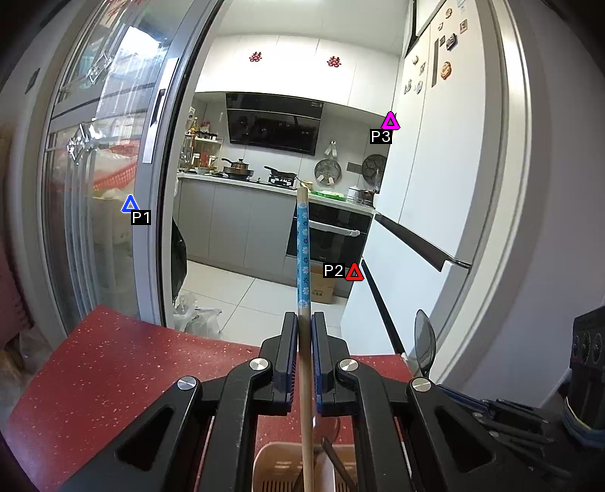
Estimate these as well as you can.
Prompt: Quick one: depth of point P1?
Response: about 0.48 meters

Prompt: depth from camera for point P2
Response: about 1.90 meters

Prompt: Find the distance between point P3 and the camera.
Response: about 1.61 meters

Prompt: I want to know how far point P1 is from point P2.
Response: about 1.68 meters

